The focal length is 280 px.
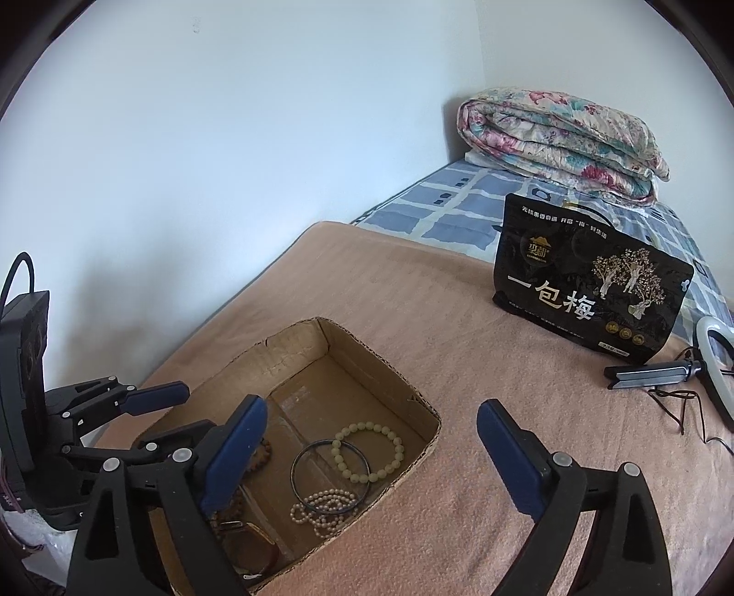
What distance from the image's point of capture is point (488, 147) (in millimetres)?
732

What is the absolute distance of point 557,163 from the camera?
0.635 meters

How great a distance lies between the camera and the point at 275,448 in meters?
0.238

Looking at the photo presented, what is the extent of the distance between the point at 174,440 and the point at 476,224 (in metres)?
0.564

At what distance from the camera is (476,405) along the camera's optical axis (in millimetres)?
252

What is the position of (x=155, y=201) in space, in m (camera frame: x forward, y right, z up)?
(0.267, -0.281, 0.154)

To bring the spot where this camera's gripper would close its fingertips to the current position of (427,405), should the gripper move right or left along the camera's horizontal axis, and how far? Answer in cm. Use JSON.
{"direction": "right", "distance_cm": 4.1}

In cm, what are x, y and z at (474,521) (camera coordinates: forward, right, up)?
(17.5, 8.5, -16.5)

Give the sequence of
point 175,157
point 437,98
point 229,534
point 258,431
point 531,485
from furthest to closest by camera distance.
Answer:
point 437,98, point 175,157, point 229,534, point 258,431, point 531,485

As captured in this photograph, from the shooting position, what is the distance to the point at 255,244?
0.429 metres

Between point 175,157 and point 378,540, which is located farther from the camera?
point 175,157

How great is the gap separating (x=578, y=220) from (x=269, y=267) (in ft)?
1.503

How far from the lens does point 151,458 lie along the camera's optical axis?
4.00 inches

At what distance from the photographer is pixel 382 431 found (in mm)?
237

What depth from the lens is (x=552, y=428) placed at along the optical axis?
21.7 centimetres

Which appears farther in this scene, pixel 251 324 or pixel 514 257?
pixel 251 324

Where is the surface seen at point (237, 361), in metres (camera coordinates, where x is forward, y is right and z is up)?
(0.246, -0.125, -0.041)

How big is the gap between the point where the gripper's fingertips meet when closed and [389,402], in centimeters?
12.8

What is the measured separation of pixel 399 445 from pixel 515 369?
0.489 ft

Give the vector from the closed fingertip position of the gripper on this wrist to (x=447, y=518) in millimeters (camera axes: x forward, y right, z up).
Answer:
(53, 62, -126)

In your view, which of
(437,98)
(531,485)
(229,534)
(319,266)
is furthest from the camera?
(437,98)

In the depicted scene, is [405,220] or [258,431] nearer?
[258,431]

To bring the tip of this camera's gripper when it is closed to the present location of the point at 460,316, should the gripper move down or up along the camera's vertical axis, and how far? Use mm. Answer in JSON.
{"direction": "up", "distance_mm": 40}

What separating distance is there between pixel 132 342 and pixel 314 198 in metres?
0.401

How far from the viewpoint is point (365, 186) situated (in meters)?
0.590

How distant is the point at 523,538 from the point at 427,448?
131 millimetres

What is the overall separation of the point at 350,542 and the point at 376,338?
22.0 centimetres
